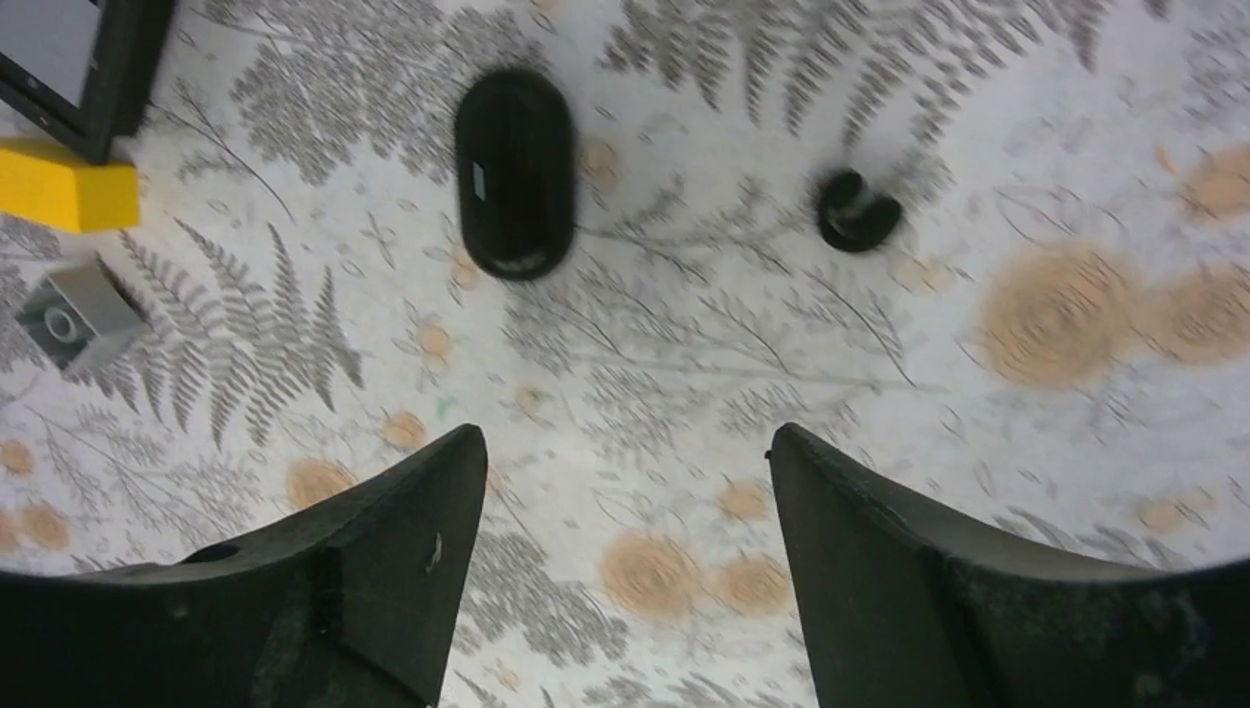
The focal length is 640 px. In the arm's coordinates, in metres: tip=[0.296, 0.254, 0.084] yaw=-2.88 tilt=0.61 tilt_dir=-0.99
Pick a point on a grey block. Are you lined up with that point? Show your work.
Grey block: at (80, 320)
Where the gripper would land if it went straight down: (679, 346)
Gap right in the image ≈ -0.239 m
Gap up in the image ≈ 0.005 m
Image right, in the arm's axes = (cos(yaw), sin(yaw)) = (cos(-2.88), sin(-2.88)) = (-0.966, -0.259)
Image up, in the arm's axes = (-sin(yaw), cos(yaw)) = (0.259, -0.966)
Move = gap right × image right + gap up × image up = -0.239 × (-0.966, -0.259) + 0.005 × (0.259, -0.966) = (0.232, 0.057) m
Goal = tip + move = (0.296, 0.254) + (0.232, 0.057) = (0.528, 0.311) m
Length of the move = √(0.232² + 0.057²) = 0.239 m
Lined up (within 0.02 m)? 0.239 ≥ 0.02, so no
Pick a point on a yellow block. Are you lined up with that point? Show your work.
Yellow block: at (62, 192)
Where the gripper would land if it went straight down: (679, 346)
Gap right in the image ≈ -0.222 m
Gap up in the image ≈ 0.055 m
Image right, in the arm's axes = (cos(yaw), sin(yaw)) = (cos(-2.88), sin(-2.88)) = (-0.966, -0.259)
Image up, in the arm's axes = (-sin(yaw), cos(yaw)) = (0.259, -0.966)
Move = gap right × image right + gap up × image up = -0.222 × (-0.966, -0.259) + 0.055 × (0.259, -0.966) = (0.229, 0.004) m
Goal = tip + move = (0.296, 0.254) + (0.229, 0.004) = (0.525, 0.258) m
Length of the move = √(0.229² + 0.004²) = 0.229 m
Lined up (within 0.02 m)? 0.229 ≥ 0.02, so no
